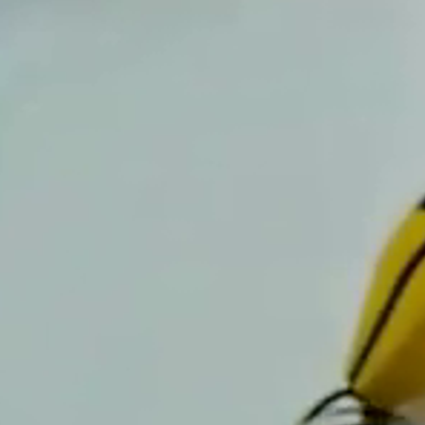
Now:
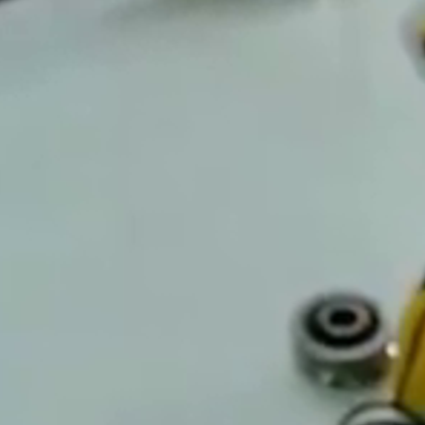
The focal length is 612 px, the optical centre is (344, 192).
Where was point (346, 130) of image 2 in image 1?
[345, 77]
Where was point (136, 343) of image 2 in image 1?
out of view
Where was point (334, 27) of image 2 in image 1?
out of view
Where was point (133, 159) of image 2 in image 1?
[56, 151]
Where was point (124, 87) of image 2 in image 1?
[61, 49]
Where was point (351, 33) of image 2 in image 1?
out of view
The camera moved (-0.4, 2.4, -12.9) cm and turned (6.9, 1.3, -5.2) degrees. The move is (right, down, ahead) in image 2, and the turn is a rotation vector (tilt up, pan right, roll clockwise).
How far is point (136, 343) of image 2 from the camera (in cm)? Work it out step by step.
Same point in image 1: out of view, so can't triangulate
Depth ≈ 26.2 cm
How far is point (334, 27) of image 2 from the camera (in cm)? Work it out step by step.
Same point in image 1: out of view, so can't triangulate
Depth ≈ 69.7 cm
